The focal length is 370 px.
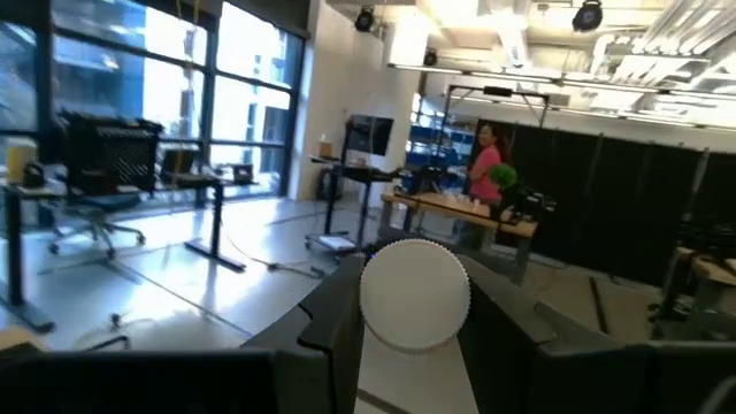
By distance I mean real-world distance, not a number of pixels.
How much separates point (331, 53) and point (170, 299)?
12.719 ft

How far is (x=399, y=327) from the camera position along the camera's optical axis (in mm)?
85

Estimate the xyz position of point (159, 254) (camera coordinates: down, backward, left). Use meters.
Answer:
(0.420, -3.263, 1.903)

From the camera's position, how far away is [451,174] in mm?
3770

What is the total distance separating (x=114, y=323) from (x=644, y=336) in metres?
4.01

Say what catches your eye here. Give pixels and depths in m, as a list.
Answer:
- bottle [415,292]: 0.088 m

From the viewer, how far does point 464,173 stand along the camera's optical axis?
4137 mm

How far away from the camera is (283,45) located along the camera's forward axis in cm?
493.7

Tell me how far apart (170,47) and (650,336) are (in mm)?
5302

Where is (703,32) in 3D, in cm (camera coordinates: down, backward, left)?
(-178.3, -377.5, -335.3)

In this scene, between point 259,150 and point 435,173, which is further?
point 259,150

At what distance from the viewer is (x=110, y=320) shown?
88.86 inches

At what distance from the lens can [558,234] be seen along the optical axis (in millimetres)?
4634

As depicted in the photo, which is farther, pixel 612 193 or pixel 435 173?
pixel 612 193

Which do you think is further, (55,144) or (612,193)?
(612,193)

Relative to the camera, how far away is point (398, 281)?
3.49 inches

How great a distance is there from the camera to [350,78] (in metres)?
5.52

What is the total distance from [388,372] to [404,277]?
2.32 m
